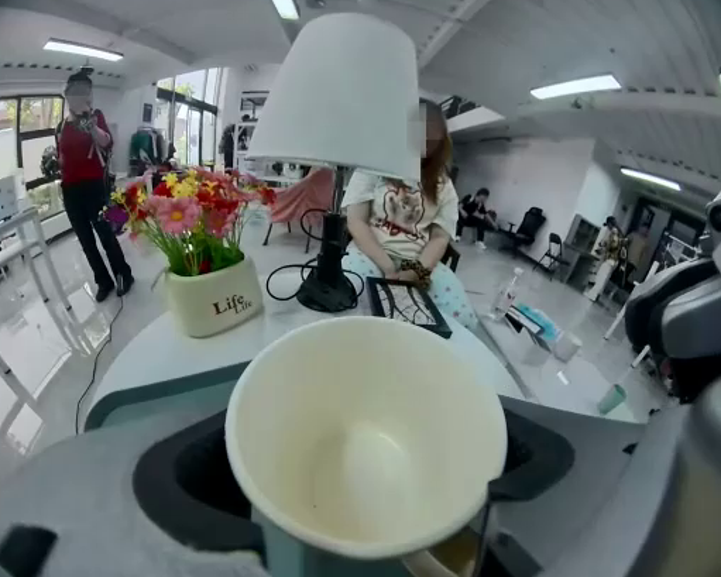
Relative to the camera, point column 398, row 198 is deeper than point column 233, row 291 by 51 centimetres.
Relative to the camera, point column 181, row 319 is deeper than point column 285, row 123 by 5 centimetres.
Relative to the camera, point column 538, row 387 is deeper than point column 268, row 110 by 34 centimetres.
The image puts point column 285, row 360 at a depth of 8 centimetres.
